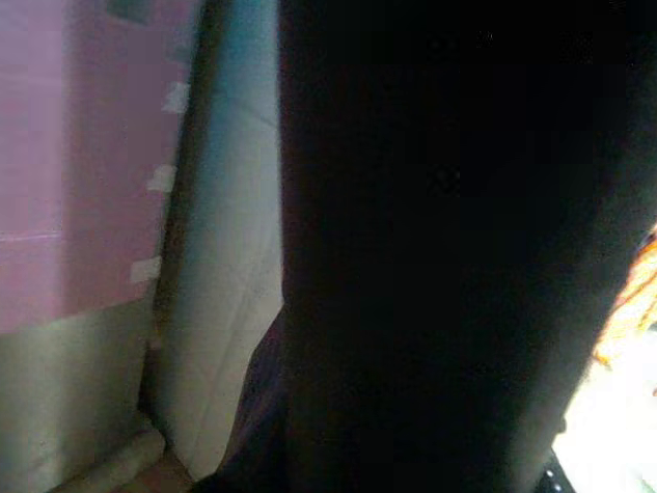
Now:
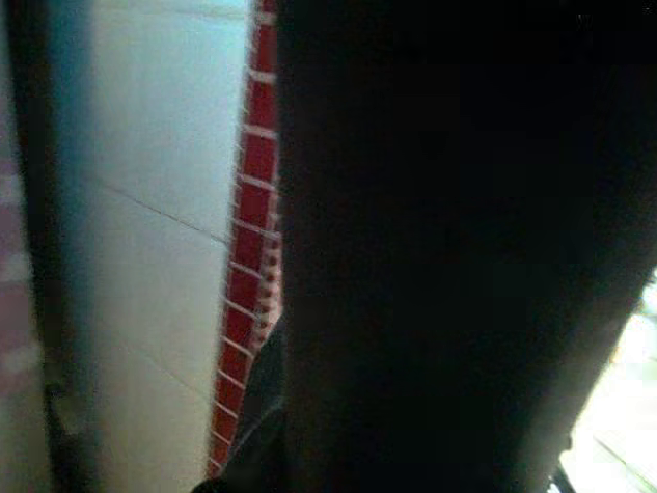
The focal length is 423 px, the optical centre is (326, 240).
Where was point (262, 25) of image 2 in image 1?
out of view
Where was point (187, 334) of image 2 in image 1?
hidden
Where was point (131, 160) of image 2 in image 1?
hidden
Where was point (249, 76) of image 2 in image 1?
hidden
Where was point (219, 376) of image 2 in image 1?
hidden
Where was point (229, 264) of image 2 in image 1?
hidden
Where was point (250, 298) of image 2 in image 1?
hidden
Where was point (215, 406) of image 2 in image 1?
hidden
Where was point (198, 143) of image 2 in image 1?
hidden
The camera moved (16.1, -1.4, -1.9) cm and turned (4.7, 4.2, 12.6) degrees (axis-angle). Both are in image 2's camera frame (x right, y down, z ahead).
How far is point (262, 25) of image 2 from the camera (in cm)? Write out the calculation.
Same point in image 1: out of view, so can't triangulate
Estimated depth ≈ 34.4 cm
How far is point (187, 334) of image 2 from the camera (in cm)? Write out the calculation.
Same point in image 1: hidden, so can't triangulate
Estimated depth ≈ 51.1 cm
